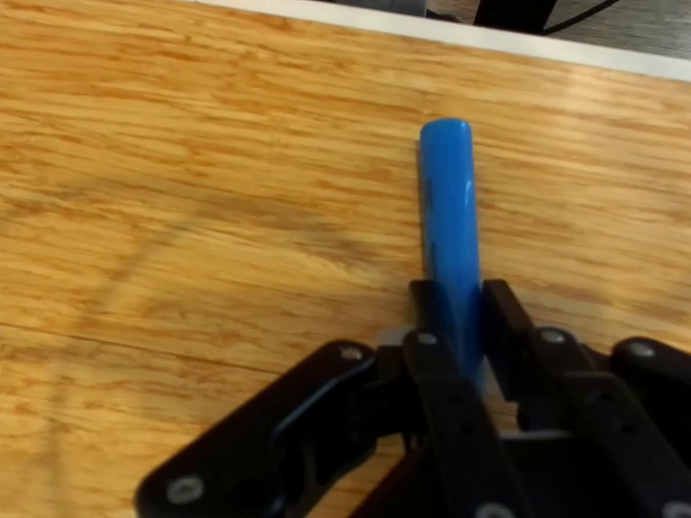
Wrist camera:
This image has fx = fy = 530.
blue marker pixel: (x=450, y=195)
